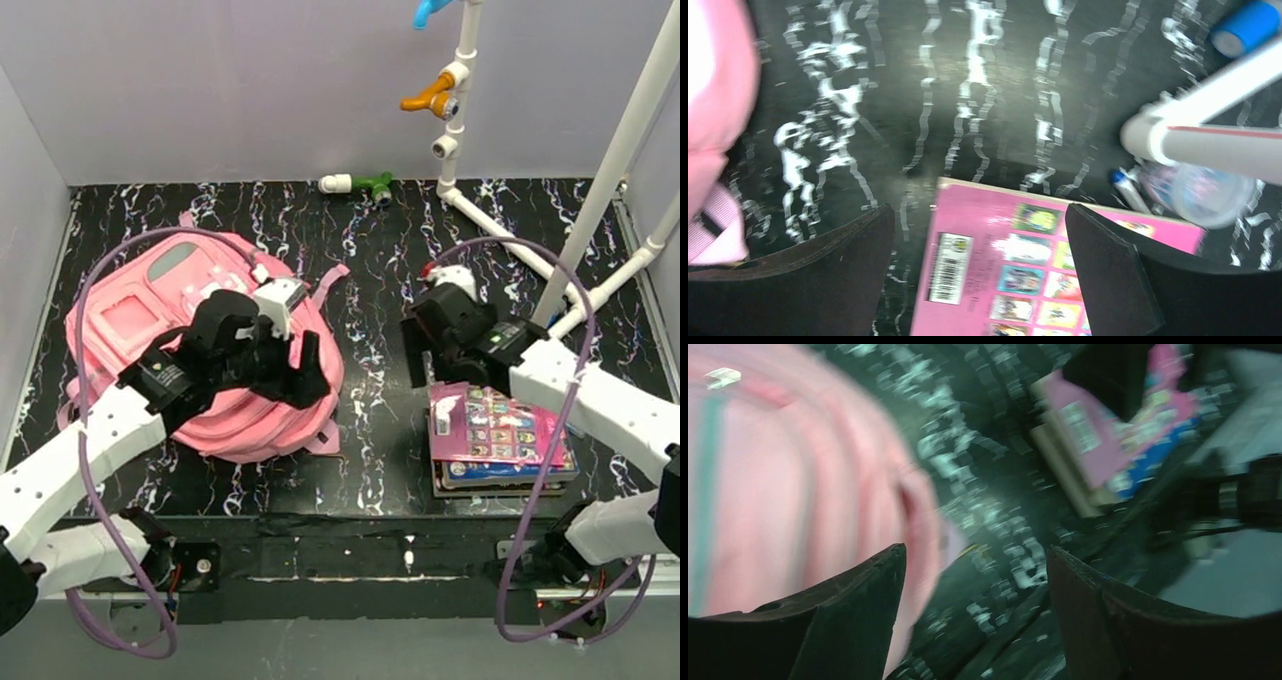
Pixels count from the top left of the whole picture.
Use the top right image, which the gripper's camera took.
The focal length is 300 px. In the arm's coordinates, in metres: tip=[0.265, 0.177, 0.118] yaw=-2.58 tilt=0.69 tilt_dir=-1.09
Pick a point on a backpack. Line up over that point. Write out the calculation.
Backpack: pixel (716, 84)
Going straight down, the gripper lands at: (975, 185)
Offset right in the picture ≈ -0.161 m
Offset up in the picture ≈ 0.065 m
Picture right, in the arm's axes = (cos(yaw), sin(yaw)) = (cos(-2.58), sin(-2.58)) = (-0.846, -0.533)
Picture up, in the arm's axes = (-sin(yaw), cos(yaw)) = (0.533, -0.846)
Move = offset right * picture right + offset up * picture up = -0.161 * (-0.846, -0.533) + 0.065 * (0.533, -0.846) = (0.171, 0.031) m
New position = tip + move = (0.265, 0.177) + (0.171, 0.031) = (0.436, 0.208) m
Length of the move = sqrt(0.171^2 + 0.031^2) = 0.174 m
Lined up already (within 0.02 m)? 0.174 >= 0.02, so no
